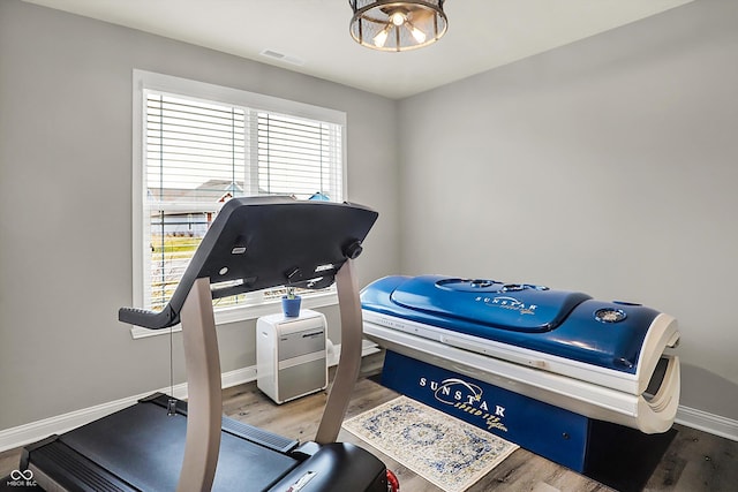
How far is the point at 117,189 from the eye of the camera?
2758 millimetres

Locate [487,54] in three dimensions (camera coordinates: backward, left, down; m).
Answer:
(-3.30, -0.95, -1.53)

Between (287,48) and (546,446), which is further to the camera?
(287,48)

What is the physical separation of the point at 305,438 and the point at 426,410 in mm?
824

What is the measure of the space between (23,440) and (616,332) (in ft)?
11.0

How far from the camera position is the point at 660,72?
270cm

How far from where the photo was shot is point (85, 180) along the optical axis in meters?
2.64

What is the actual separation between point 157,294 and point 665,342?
3121 mm

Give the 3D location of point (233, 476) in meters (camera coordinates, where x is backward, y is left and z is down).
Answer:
(-1.62, 0.53, 0.91)

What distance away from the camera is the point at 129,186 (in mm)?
2805

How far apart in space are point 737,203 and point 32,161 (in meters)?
4.20

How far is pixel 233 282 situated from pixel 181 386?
201cm

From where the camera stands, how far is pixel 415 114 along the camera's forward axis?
4.32 m

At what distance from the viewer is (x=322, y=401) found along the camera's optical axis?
299 centimetres

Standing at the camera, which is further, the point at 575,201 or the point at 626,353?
the point at 575,201

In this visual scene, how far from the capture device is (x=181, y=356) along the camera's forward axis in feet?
9.86

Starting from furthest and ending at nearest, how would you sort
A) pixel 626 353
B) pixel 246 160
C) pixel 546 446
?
pixel 246 160 > pixel 546 446 > pixel 626 353

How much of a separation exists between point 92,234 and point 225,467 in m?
1.84

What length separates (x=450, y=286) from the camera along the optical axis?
9.37 feet

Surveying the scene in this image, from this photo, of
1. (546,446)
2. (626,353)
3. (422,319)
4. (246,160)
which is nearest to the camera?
(626,353)

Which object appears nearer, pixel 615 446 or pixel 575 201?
pixel 615 446

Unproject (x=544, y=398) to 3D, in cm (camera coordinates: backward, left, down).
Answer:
(-219, -93, 81)

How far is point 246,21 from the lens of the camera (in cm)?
271
